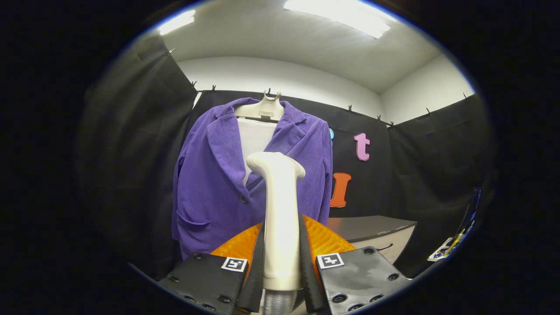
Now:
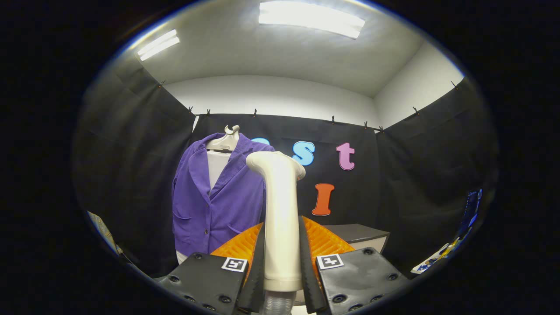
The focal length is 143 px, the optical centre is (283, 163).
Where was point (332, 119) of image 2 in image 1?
[349, 108]
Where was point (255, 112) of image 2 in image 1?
[269, 91]
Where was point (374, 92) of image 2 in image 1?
[383, 89]
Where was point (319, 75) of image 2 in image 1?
[330, 65]
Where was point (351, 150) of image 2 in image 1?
[367, 141]
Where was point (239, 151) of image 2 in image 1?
[289, 120]
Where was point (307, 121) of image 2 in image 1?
[324, 107]
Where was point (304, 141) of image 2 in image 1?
hidden
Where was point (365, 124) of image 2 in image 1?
[378, 117]
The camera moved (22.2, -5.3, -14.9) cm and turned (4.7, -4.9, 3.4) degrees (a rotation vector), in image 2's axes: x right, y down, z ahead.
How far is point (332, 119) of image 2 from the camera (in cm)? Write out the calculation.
In image 1: (349, 108)
Lens distortion: too large to triangulate
Depth by eye ~ 139.1 cm
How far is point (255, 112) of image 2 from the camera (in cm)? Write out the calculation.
In image 1: (269, 91)
Lens distortion: too large to triangulate
Depth by eye ~ 141.8 cm
